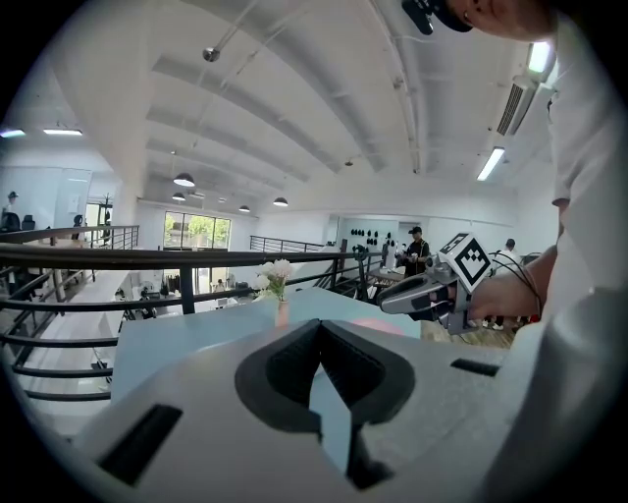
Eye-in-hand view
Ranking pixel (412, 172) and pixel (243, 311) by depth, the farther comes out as pixel (412, 172).
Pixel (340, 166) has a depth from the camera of 471 centimeters.
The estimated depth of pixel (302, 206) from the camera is 591 centimeters.
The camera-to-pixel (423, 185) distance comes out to 355 centimeters.
